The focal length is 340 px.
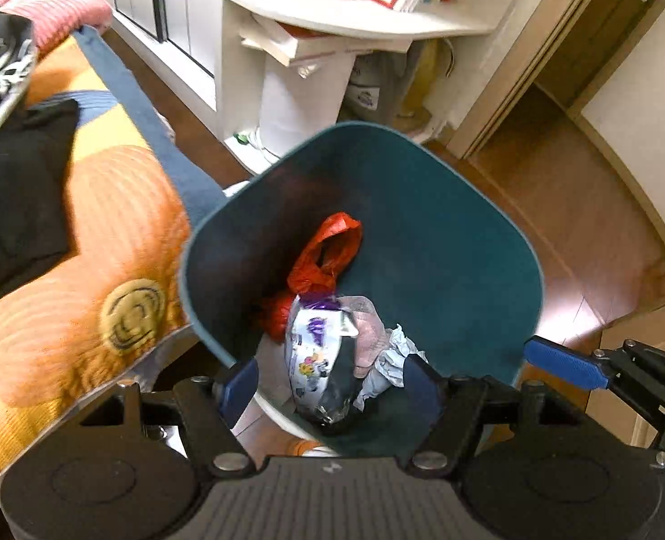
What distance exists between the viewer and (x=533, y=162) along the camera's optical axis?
3.402 feet

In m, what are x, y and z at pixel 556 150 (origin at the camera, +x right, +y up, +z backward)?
(0.947, 0.514, -1.136)

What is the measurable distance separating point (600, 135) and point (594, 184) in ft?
1.472

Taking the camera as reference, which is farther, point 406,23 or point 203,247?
point 406,23

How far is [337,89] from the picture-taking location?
24.74 inches

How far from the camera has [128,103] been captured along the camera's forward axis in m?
0.291

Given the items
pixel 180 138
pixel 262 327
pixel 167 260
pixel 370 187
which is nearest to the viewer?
pixel 167 260

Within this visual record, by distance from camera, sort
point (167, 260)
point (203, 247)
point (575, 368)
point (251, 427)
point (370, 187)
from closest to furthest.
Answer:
1. point (575, 368)
2. point (203, 247)
3. point (167, 260)
4. point (370, 187)
5. point (251, 427)

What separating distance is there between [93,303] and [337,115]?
0.722 metres

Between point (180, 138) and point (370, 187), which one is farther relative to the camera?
point (180, 138)

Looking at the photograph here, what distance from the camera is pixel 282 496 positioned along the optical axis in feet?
0.161

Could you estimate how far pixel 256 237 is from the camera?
26.6 centimetres

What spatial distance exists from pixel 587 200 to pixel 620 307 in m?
0.452

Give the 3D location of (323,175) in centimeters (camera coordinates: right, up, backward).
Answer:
(-0.8, 8.3, -28.9)

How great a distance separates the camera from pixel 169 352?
1.089 ft

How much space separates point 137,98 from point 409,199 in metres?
0.323

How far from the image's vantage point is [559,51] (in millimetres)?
1166

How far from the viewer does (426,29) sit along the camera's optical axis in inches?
17.75

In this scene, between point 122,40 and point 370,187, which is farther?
point 122,40

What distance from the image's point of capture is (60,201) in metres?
0.216

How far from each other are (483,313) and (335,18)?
0.447 metres

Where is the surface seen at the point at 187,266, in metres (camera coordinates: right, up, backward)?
(-0.081, 0.002, -0.177)

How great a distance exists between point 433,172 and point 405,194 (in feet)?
0.140
